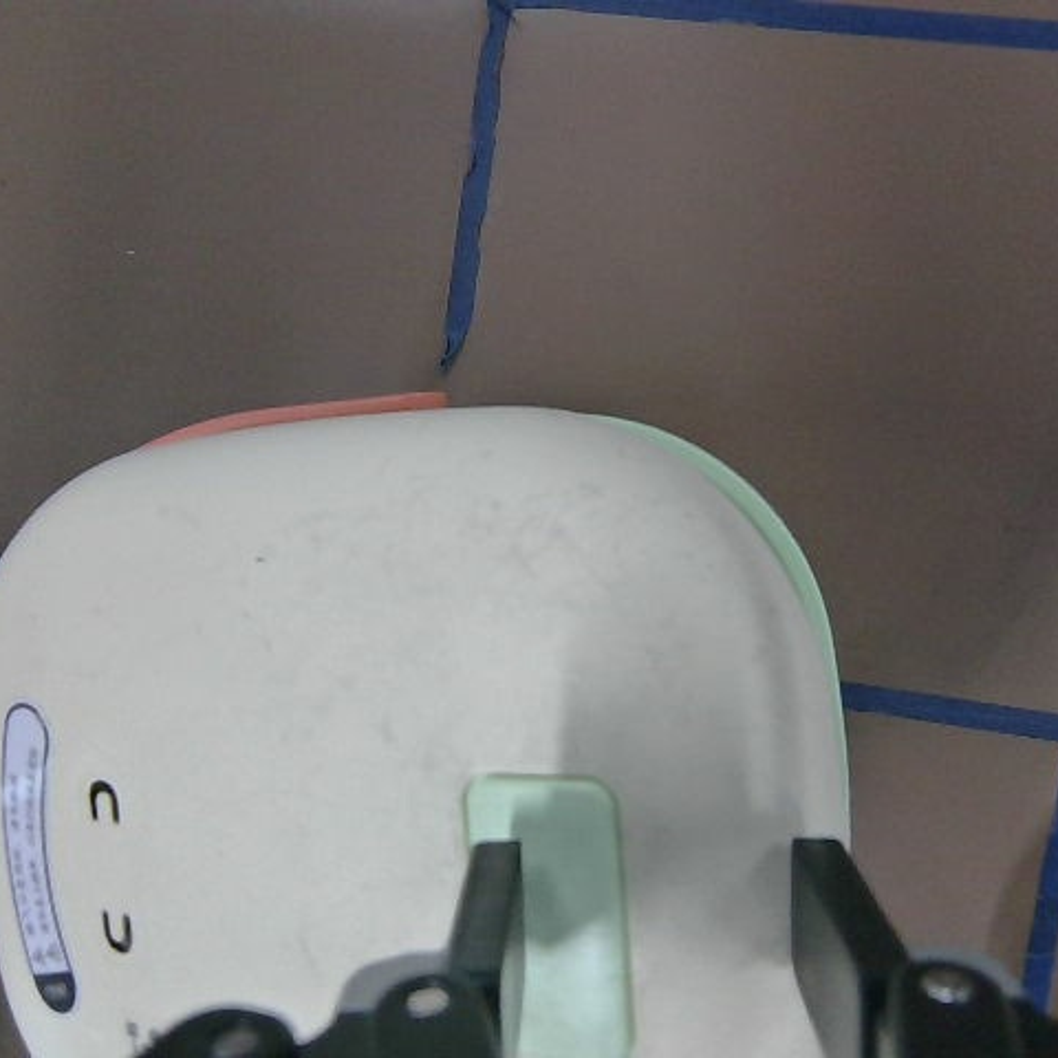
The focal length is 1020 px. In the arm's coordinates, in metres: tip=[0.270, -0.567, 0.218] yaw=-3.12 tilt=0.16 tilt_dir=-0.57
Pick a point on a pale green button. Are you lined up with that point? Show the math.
Pale green button: pixel (545, 849)
Spot straight below the gripper: (658, 900)
Gap right in the image ≈ -0.018 m
Gap up in the image ≈ 0.007 m
Image right, in the arm's axes = (cos(yaw), sin(yaw)) = (cos(-3.12), sin(-3.12)) = (-1.000, -0.022)
Image up, in the arm's axes = (-sin(yaw), cos(yaw)) = (0.022, -1.000)
Move = gap right × image right + gap up × image up = -0.018 × (-1.000, -0.022) + 0.007 × (0.022, -1.000) = (0.018, -0.007) m
New position = tip + move = (0.270, -0.567) + (0.018, -0.007) = (0.288, -0.574) m
Distance to move = √(0.018² + (-0.007)²) = 0.019 m
Lined up (within 0.02 m)? 0.019 < 0.02, so yes
